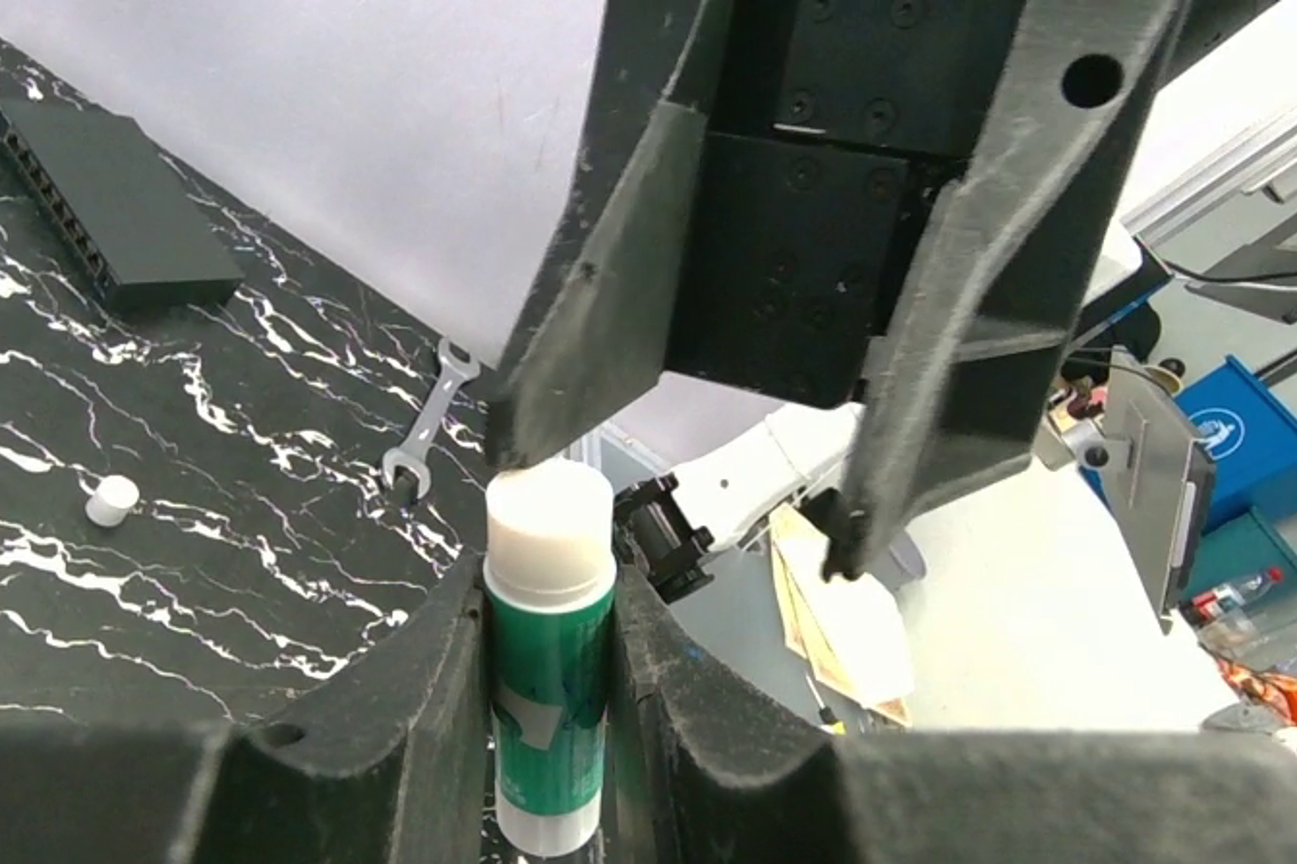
[request] Need the black box located at (97, 174)'s length.
A) 11 cm B) 17 cm C) 7 cm D) 26 cm
[reply] B
[request] which is deeper the green-labelled glue stick or the blue box located at (1280, 478)
A) the green-labelled glue stick B) the blue box
[reply] B
[request] need distance the black box located at (97, 174) to the green-labelled glue stick located at (551, 569)
A) 60 cm B) 105 cm
[reply] A
[request] distance camera the black box located at (97, 174)
A) 57 cm B) 195 cm C) 105 cm D) 31 cm
[reply] A
